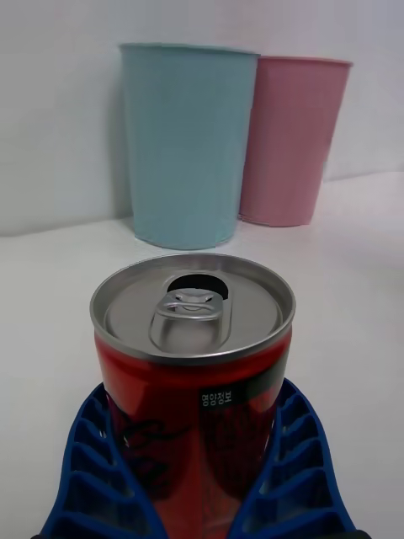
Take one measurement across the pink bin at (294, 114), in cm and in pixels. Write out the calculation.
Actual size ~ 21.7 cm
Edge pixels: (282, 225), (305, 59)
Size in pixels = sqrt((305 - 282)**2 + (225 - 59)**2) = 168 px
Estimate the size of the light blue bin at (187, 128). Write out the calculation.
Actual size ~ 22.0 cm
Edge pixels: (181, 249), (189, 47)
Size in pixels = sqrt((189 - 181)**2 + (249 - 47)**2) = 202 px
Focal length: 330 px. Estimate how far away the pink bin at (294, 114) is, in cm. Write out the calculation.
Distance = focal length * actual size / size in pixels = 330 * 21.7 / 168 = 42.6 cm
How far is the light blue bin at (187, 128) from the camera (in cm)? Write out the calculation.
Distance = focal length * actual size / size in pixels = 330 * 22.0 / 202 = 35.9 cm
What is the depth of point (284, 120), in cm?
43.3
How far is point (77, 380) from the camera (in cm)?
24.2
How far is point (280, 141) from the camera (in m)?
0.448
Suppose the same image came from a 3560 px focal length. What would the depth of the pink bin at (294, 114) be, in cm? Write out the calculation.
Distance = focal length * actual size / size in pixels = 3560 * 21.7 / 168 = 459.8 cm
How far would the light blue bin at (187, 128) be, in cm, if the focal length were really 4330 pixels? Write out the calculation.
Distance = focal length * actual size / size in pixels = 4330 * 22.0 / 202 = 471.6 cm
